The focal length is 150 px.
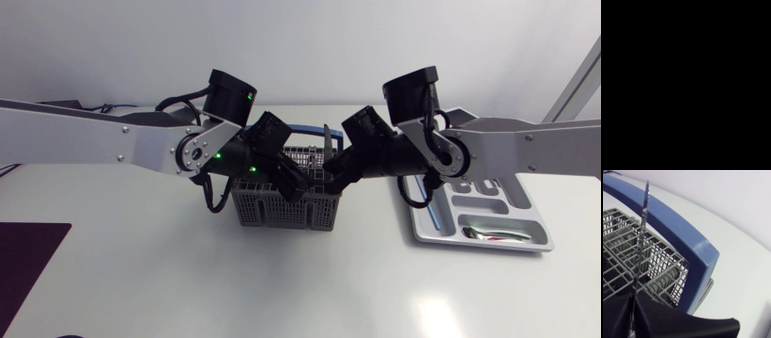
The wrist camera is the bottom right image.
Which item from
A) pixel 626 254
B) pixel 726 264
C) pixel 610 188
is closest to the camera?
pixel 610 188

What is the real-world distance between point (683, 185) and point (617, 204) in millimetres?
303

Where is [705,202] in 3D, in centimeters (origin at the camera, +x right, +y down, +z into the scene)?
(9.1, -21.3, 61.8)

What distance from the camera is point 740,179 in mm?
493

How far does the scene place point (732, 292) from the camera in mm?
346

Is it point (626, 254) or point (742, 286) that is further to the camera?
point (742, 286)

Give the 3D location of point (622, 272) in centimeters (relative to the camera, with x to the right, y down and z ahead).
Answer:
(-7.2, 2.2, 15.8)

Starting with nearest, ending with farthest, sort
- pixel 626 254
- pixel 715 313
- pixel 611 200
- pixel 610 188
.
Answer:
pixel 610 188, pixel 626 254, pixel 715 313, pixel 611 200

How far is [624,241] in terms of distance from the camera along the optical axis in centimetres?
19.0

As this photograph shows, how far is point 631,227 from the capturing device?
224 mm

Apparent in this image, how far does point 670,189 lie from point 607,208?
32.7 cm

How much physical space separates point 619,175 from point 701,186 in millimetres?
494

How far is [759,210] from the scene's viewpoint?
515mm

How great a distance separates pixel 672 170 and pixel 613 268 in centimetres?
59.5

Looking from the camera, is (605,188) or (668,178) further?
(668,178)

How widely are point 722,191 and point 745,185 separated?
103 mm

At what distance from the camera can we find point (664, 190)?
68.0 centimetres

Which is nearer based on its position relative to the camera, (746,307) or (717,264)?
(746,307)

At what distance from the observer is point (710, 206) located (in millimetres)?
617

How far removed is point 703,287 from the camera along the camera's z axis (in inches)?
3.69

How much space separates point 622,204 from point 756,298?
1.713 ft

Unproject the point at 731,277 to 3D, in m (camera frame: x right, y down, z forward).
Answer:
(0.120, 0.058, 0.380)

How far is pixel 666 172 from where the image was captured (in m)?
0.625
